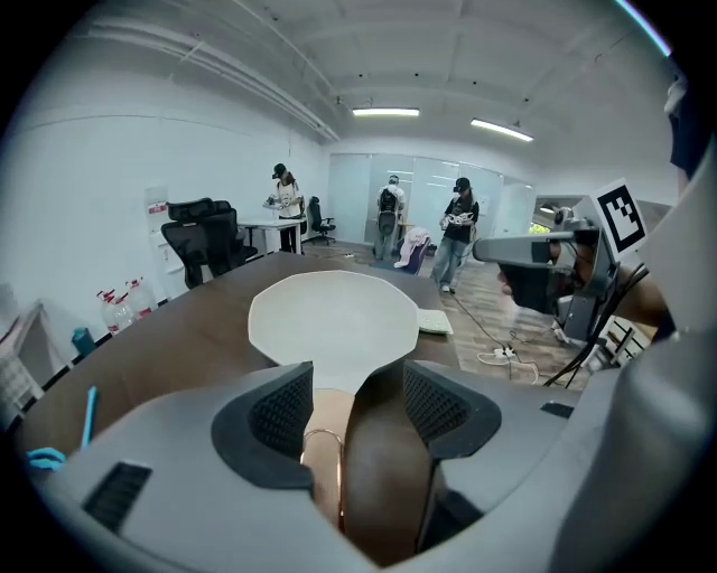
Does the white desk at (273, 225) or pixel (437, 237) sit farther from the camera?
Pixel (437, 237)
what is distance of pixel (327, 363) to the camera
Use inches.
11.3 inches
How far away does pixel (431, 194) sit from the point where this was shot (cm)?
422.3 centimetres
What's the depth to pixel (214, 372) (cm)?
23.0 centimetres
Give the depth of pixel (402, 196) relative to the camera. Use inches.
126.7 inches
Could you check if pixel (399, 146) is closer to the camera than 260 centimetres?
No
